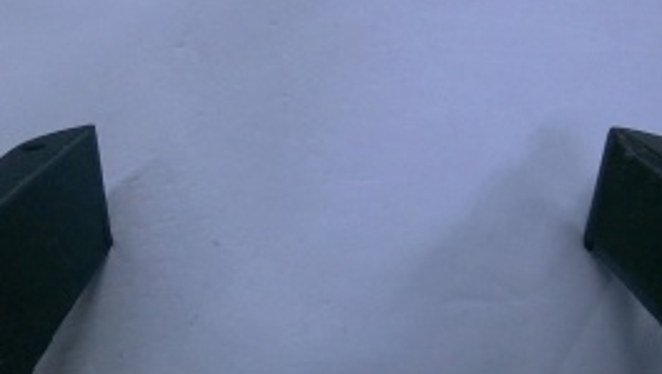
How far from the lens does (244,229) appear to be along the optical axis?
10.1 cm

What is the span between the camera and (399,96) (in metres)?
0.11

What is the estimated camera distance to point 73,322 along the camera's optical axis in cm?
9.3

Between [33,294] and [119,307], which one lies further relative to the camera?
[119,307]

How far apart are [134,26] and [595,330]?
109mm

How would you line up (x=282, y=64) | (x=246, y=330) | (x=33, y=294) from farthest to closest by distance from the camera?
(x=282, y=64) > (x=246, y=330) > (x=33, y=294)

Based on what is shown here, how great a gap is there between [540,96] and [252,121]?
0.199ft

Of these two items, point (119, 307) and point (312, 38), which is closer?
point (119, 307)

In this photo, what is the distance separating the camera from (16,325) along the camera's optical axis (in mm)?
67

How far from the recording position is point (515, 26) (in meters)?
0.12

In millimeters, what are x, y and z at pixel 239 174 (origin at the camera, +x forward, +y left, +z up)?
(105, 18, 3)

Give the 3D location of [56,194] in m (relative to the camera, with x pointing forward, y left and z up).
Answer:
(0.075, 0.038, -0.001)

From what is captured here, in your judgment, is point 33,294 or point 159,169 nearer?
point 33,294

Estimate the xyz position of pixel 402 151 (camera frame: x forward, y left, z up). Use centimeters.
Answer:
(10.9, -1.4, 0.7)

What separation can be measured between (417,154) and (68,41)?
78 mm

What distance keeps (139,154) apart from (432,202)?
0.06 metres

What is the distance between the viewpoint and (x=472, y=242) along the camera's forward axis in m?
0.10

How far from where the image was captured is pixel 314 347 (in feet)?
0.31

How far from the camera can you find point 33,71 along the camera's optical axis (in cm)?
11.1

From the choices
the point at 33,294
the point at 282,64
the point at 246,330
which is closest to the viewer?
the point at 33,294

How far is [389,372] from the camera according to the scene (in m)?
0.09

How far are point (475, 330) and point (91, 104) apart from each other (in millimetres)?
86

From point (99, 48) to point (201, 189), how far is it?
0.133ft
